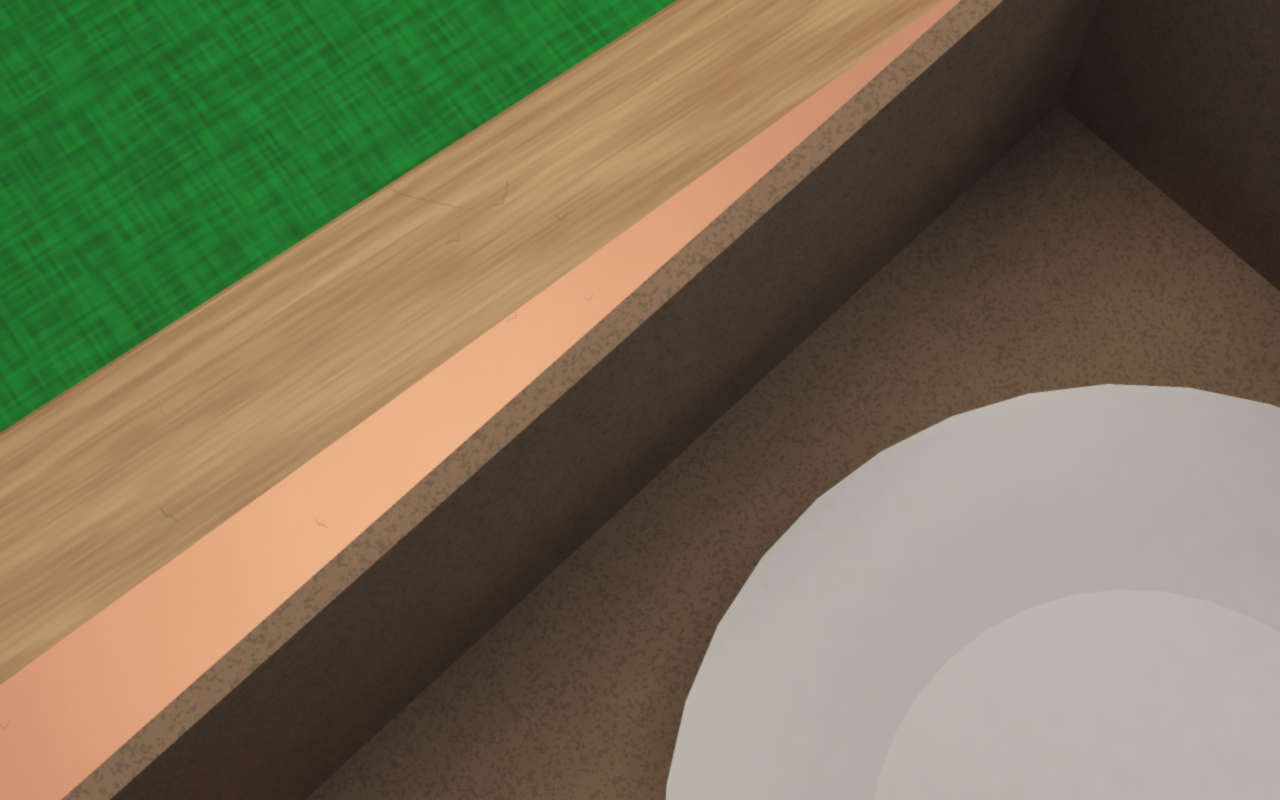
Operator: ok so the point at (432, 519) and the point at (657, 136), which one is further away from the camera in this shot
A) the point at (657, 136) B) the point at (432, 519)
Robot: A
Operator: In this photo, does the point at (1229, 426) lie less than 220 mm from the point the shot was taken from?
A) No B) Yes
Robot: A
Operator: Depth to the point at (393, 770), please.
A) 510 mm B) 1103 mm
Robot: A
